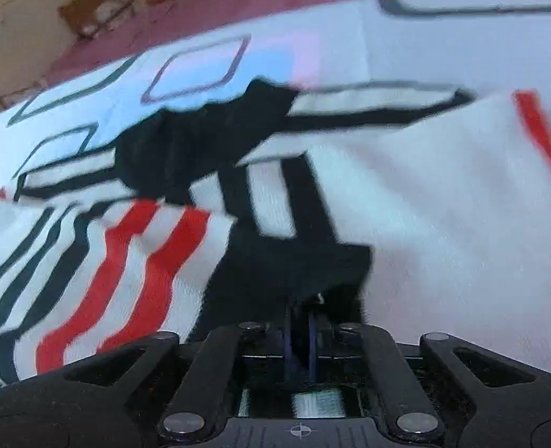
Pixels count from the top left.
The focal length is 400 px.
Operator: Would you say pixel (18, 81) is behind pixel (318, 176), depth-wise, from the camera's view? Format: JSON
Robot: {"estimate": true}
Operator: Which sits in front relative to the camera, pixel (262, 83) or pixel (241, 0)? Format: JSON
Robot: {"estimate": "pixel (262, 83)"}
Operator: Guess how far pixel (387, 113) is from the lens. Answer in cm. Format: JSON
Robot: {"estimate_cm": 23}
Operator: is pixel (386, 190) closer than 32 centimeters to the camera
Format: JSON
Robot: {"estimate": true}
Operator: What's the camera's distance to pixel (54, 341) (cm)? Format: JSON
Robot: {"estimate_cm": 18}
